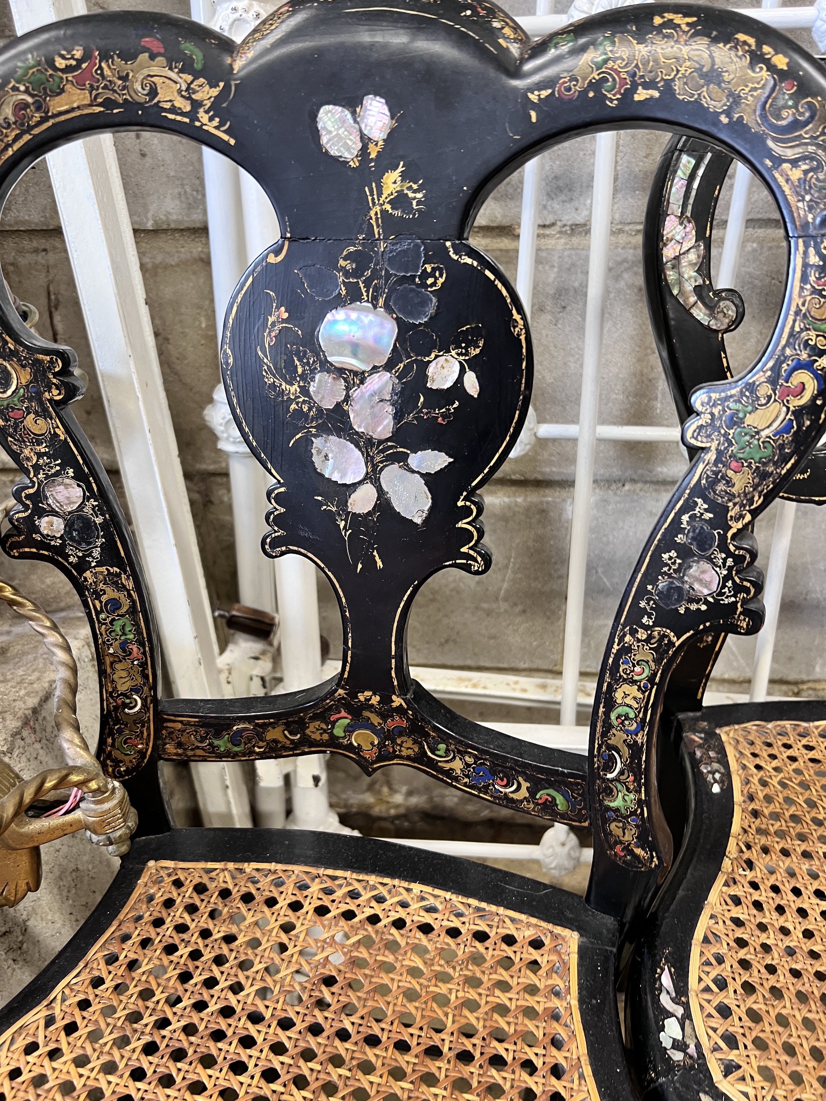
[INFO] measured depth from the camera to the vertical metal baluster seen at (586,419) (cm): 82
